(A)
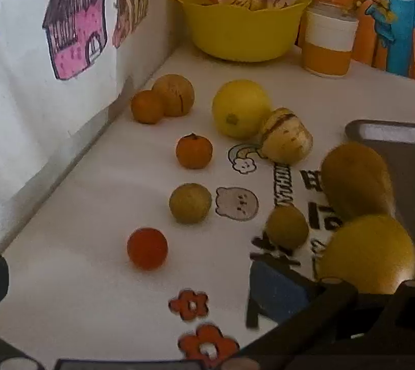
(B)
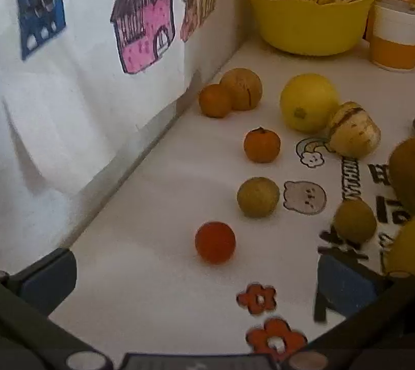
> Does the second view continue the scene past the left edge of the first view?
yes
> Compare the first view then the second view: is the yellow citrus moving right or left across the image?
right
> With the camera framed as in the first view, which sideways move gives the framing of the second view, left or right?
left
